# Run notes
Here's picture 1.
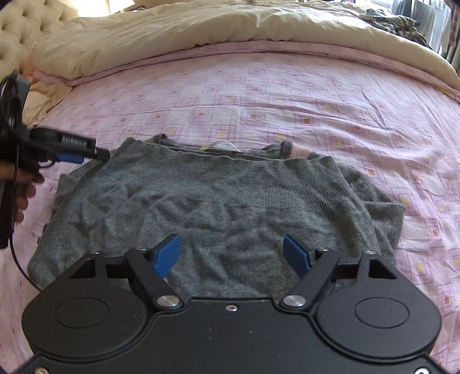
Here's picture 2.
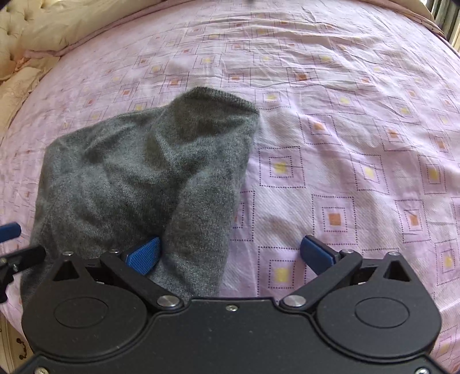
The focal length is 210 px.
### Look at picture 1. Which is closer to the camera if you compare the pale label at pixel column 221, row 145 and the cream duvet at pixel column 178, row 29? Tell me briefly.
The pale label is nearer the lens.

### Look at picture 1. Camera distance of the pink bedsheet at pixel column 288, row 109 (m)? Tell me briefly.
The pink bedsheet at pixel column 288, row 109 sits about 0.317 m away.

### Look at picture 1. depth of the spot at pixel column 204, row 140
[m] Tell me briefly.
Somewhere near 0.292 m.

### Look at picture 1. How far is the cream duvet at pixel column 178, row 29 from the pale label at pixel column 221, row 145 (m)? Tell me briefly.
About 0.439 m, straight-line.

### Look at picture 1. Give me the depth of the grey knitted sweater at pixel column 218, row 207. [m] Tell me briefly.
It's roughly 0.206 m from the lens.

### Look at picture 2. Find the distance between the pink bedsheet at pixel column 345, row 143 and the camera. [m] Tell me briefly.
The camera is 0.153 m from the pink bedsheet at pixel column 345, row 143.

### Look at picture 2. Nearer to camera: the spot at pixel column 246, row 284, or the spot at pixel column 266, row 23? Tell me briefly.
The spot at pixel column 246, row 284, it seems.

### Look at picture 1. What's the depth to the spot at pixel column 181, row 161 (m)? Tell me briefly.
The camera is 0.259 m from the spot at pixel column 181, row 161.

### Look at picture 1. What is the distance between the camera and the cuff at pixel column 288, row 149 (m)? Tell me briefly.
0.255 m, roughly.

